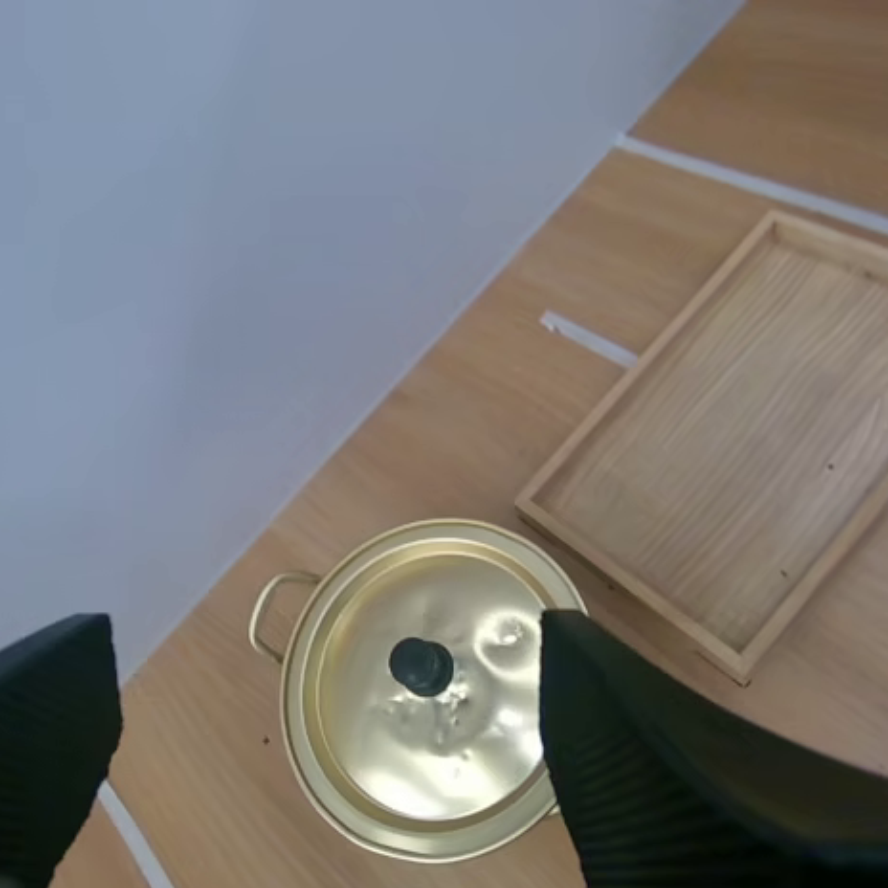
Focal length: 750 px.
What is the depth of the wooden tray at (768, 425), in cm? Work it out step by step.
Actual size ≈ 16.0 cm
Opposite edges: (669, 327), (887, 502)
Size in the image = √((887 − 669)² + (502 − 327)²) = 280 px
Depth = focal length × actual size / size in the image = 750 × 16.0 / 280 = 42.9 cm
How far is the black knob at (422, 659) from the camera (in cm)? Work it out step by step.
Actual size ≈ 2.4 cm
Opposite edges: (412, 691), (428, 642)
Size in the image = √((428 − 412)² + (691 − 642)²) = 52 px
Depth = focal length × actual size / size in the image = 750 × 2.4 / 52 = 34.6 cm
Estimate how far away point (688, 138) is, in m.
0.568
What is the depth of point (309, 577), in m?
0.427
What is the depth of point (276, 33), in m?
0.360
